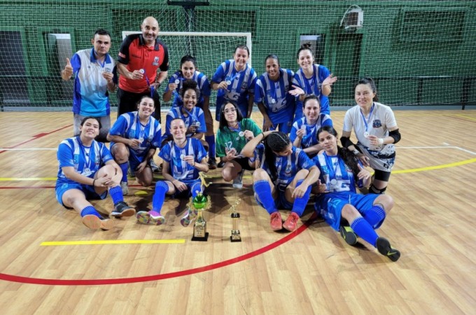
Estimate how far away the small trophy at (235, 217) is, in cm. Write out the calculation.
Edge pixels: (236, 199), (236, 241)
True size ≈ 33.8 cm
Apparent size = 241 − 199 = 42 px
Focal length ≈ 360 px
Depth = focal length × true size / apparent size = 360 × 33.8 / 42 = 289.7 cm
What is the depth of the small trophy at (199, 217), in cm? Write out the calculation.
Edge pixels: (201, 192), (198, 241)
True size ≈ 38.7 cm
Apparent size = √((201 − 198)² + (241 − 192)²) = 49 px
Depth = focal length × true size / apparent size = 360 × 38.7 / 49 = 284.3 cm
